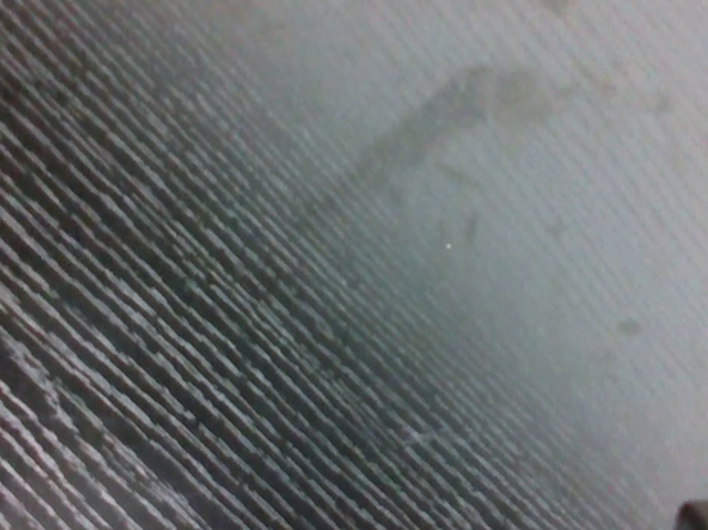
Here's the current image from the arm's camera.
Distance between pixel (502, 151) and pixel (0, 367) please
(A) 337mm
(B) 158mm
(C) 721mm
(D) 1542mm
B
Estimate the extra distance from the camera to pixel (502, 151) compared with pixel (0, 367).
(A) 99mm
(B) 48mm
B
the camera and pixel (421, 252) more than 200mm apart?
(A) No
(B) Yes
B
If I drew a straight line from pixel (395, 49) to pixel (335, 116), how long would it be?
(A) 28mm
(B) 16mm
A
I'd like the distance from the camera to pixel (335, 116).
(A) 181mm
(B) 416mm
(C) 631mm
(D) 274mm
D
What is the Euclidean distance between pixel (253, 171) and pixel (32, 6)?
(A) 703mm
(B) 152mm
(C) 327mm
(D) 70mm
D
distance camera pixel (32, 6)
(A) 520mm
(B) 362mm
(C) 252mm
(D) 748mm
C
